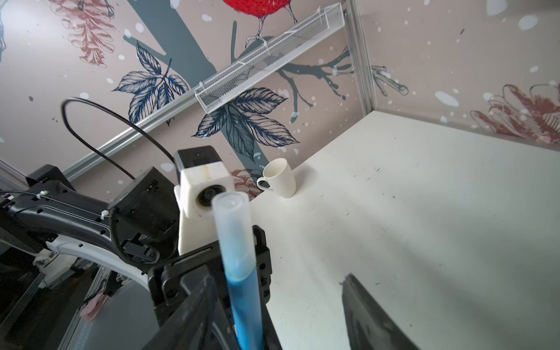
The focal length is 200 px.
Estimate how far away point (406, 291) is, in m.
0.330
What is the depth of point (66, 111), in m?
0.490
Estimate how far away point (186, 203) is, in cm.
12.9
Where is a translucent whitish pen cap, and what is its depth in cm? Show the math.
Position in the image: (230, 203)
Edges: (228, 191), (243, 280)
Size in the image = sqrt((243 - 228)^2 + (280 - 191)^2) = 90 px
Real size ≈ 3.9 cm
Distance = focal length * real size / size in the image = 200 * 3.9 / 90 = 8.7 cm
